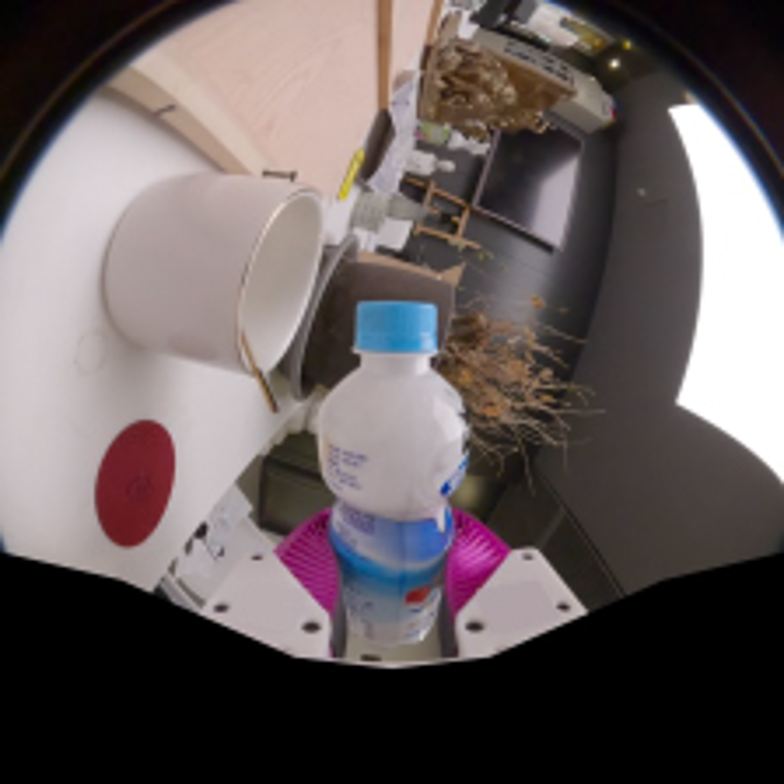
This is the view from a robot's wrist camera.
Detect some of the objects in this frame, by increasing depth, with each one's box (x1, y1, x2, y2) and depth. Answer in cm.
1. white pot: [105, 175, 322, 374]; 7.7 cm
2. black television: [472, 126, 584, 248]; 204.6 cm

